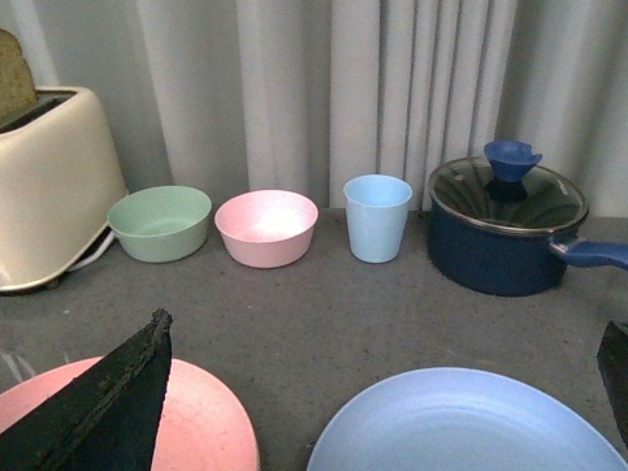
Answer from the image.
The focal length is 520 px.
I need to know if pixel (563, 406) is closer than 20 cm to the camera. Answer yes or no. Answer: no
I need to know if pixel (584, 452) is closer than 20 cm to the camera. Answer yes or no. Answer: no
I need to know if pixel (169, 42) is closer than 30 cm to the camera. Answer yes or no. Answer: no
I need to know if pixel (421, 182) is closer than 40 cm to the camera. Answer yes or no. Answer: no
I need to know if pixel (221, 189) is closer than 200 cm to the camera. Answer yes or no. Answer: yes
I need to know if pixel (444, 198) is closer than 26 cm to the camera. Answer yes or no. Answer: no
